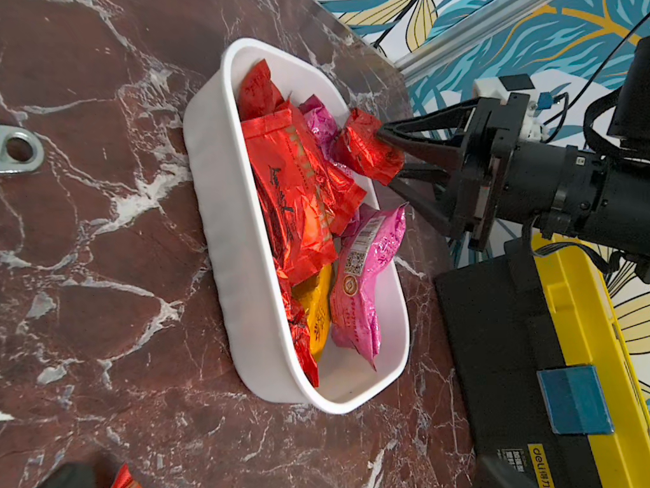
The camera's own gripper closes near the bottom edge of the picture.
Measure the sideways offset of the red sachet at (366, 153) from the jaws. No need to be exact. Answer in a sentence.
To line the gripper up with the red sachet at (366, 153), it needs to move 7 cm right.

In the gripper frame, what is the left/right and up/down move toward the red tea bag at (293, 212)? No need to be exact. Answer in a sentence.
Aligning the claw with the red tea bag at (293, 212) in the end effector's frame takes 1 cm right and 3 cm down.

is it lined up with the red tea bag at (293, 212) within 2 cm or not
No.

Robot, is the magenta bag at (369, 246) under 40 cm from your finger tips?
Yes.

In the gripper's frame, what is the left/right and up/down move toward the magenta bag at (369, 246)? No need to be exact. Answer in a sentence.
In the gripper's frame, pointing the fingers straight at the magenta bag at (369, 246) calls for a shift of 7 cm right and 6 cm down.

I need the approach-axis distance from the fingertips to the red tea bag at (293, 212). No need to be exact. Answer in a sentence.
Measured along the approach axis, the fingertips are short of the red tea bag at (293, 212) by 20 cm.

